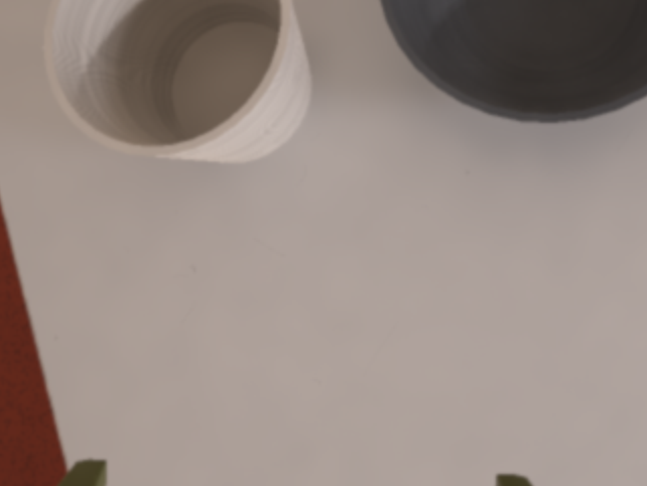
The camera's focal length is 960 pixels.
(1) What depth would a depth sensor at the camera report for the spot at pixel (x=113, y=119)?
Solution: 32.3 cm
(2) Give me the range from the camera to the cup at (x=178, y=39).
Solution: 36.9 cm
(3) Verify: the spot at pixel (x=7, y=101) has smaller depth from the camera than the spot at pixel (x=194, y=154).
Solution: no
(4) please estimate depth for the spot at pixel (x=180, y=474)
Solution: 36.2 cm
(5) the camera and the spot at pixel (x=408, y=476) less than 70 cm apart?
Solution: yes
